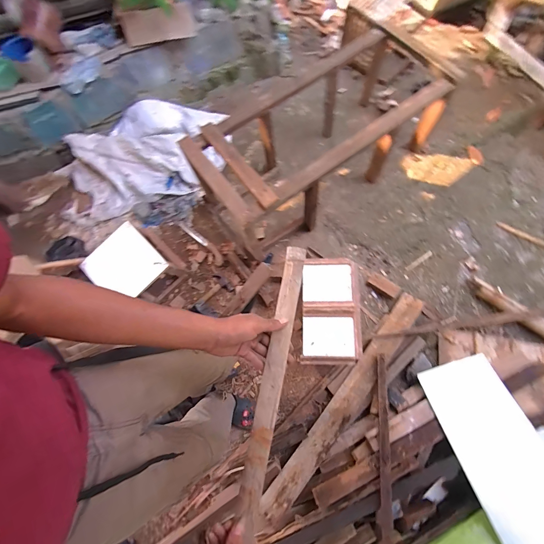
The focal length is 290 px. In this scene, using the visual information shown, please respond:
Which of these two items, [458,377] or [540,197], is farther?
[540,197]

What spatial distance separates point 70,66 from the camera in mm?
1434

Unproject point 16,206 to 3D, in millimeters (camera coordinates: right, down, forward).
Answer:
(-1379, -351, 1650)

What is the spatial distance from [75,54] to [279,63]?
3.449 feet

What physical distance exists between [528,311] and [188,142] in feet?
5.07

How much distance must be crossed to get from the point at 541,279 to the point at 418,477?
40.24 inches

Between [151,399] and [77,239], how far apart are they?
1.32 meters

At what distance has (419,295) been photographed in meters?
1.32

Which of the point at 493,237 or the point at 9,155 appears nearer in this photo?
the point at 493,237

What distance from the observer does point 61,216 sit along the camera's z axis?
5.203 feet

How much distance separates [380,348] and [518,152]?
134.2 cm

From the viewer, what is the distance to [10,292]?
1.089ft

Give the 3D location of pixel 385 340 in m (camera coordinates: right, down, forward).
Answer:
(0.482, 0.292, 1.214)

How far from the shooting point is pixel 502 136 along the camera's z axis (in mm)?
1542

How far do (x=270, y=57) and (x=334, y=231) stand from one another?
44.33 inches

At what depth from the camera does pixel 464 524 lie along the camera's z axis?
955 mm

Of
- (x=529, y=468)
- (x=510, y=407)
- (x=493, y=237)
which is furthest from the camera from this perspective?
(x=493, y=237)

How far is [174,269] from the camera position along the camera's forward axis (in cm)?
127.8

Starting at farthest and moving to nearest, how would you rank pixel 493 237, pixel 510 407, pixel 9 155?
pixel 9 155 > pixel 493 237 > pixel 510 407

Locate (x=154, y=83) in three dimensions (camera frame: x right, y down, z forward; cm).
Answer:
(-60.6, -97.9, 155.4)

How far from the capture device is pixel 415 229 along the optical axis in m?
1.42

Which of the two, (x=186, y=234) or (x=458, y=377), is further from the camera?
(x=186, y=234)

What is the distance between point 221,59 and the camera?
1.63 meters
